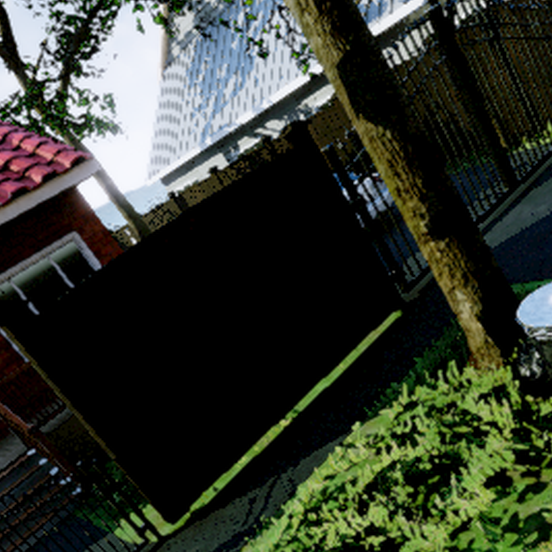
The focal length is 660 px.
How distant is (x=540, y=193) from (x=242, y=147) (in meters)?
15.2

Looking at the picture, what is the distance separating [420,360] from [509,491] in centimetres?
258

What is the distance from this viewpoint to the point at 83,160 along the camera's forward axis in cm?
1230

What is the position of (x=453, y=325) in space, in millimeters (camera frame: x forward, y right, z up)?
(6888, 1922, -544)

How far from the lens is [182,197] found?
24.9 meters

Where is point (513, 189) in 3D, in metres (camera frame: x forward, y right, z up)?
(10.31, 3.78, 1.33)

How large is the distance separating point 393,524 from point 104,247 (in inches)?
357

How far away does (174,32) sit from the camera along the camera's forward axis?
86.8ft

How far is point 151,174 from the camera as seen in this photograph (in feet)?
93.9

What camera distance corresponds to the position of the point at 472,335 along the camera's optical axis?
5.79 meters

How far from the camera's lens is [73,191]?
12.5 metres

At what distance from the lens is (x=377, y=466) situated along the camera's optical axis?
538cm

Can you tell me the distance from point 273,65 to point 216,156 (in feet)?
16.9

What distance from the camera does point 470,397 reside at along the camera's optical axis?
5.49 meters

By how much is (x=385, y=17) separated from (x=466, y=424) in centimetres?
1326

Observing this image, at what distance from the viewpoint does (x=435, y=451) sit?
17.0 feet

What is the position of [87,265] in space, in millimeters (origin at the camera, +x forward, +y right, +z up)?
(12393, -3179, 66)

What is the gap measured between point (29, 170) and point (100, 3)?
1335cm
